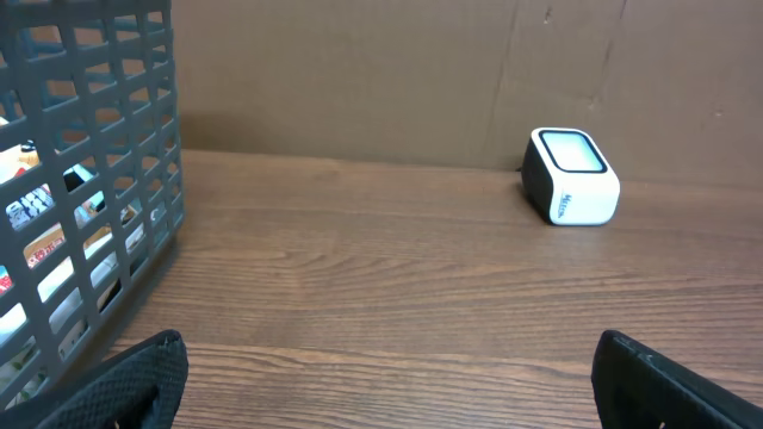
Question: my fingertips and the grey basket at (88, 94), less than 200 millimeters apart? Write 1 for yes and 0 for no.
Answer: 0

